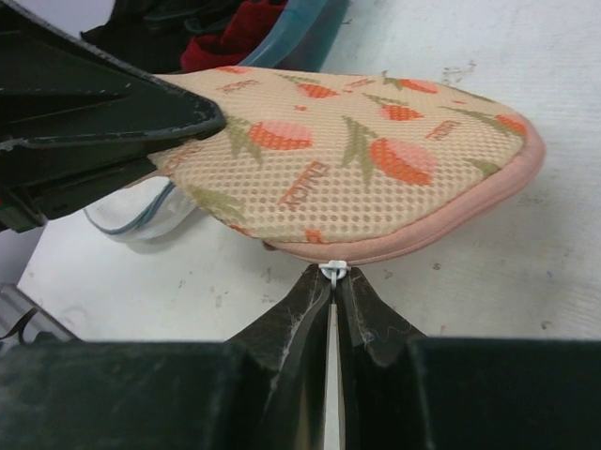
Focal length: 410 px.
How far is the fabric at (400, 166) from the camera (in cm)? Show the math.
Physical size ≈ 14.0 cm
Edges: (169, 150), (531, 176)
Size in the image = √((531 − 169)² + (176 − 150)²) = 363 px
Distance = focal length × physical size ÷ size in the image = 410 × 14.0 ÷ 363 = 15.8 cm
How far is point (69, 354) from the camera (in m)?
0.033
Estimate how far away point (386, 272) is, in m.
0.304
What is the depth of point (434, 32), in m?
0.358
